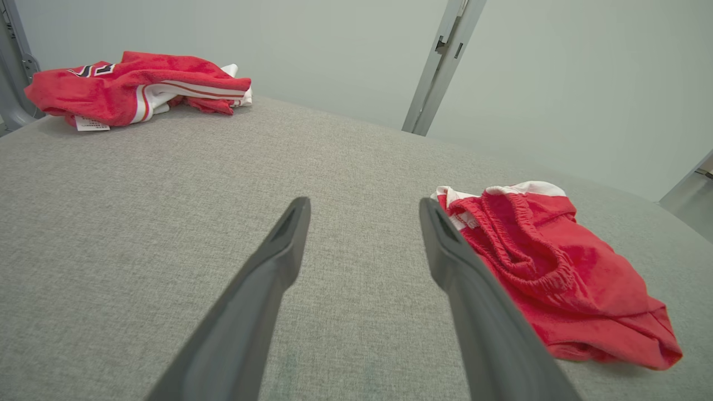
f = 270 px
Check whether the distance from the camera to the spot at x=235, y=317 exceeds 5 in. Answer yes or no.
no
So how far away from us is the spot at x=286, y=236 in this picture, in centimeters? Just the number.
8.4
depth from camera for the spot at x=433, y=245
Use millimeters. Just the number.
85
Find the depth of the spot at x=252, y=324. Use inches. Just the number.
2.5
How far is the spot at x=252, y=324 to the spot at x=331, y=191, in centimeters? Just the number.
20.5
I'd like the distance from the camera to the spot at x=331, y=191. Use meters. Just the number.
0.266
